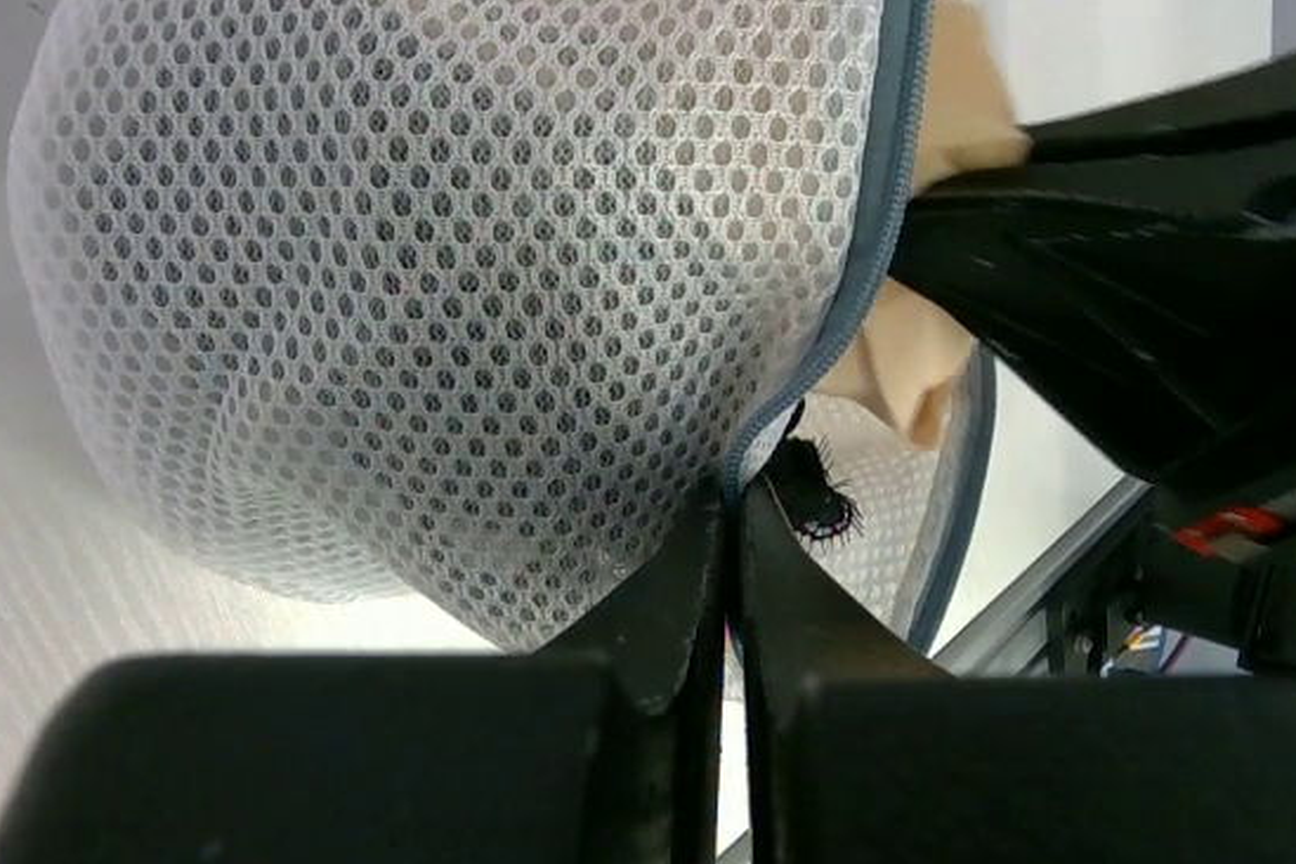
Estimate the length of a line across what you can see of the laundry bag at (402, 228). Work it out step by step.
Actual size ≈ 12.6 cm
Edges: (12, 228), (895, 228)
Apparent size = 895 - 12 = 883 px
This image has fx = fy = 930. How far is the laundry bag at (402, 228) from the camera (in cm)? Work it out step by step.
Distance from the camera = focal length × actual size / apparent size = 930 × 12.6 / 883 = 13.3 cm
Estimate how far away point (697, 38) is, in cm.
11.9
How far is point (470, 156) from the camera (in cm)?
12.1
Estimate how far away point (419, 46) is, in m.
0.119
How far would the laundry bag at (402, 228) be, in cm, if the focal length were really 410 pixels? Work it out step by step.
Distance from the camera = focal length × actual size / apparent size = 410 × 12.6 / 883 = 5.9 cm
